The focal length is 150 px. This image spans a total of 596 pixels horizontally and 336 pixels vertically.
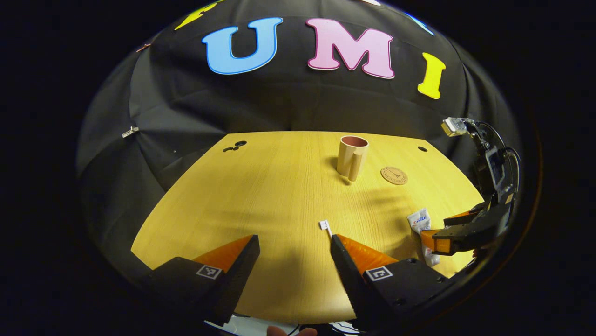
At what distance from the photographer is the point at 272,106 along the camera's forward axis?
564mm

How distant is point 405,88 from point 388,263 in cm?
73.6

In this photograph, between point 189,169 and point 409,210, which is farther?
point 189,169

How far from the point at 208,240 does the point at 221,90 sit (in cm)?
60.1

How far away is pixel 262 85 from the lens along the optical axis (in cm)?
47.7

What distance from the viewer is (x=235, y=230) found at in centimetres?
26.4

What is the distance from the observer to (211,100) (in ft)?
1.622

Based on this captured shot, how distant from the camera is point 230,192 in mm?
359

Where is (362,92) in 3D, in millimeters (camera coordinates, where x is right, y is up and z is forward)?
(267, 366, 490)

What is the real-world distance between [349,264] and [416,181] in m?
0.446

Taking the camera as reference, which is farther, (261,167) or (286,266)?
(261,167)

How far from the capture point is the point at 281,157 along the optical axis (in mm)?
498

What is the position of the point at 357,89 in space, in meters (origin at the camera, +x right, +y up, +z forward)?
(0.241, 0.374, 0.481)

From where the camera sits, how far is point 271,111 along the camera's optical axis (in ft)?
1.916

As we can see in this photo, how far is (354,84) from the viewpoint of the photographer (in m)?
0.463

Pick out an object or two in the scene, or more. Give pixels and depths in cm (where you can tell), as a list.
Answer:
- cup (352, 157): 36.0 cm
- toothpaste (421, 224)
- coaster (393, 176): 39.8 cm

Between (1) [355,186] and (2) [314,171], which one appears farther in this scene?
(2) [314,171]

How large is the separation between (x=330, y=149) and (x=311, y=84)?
0.297 metres
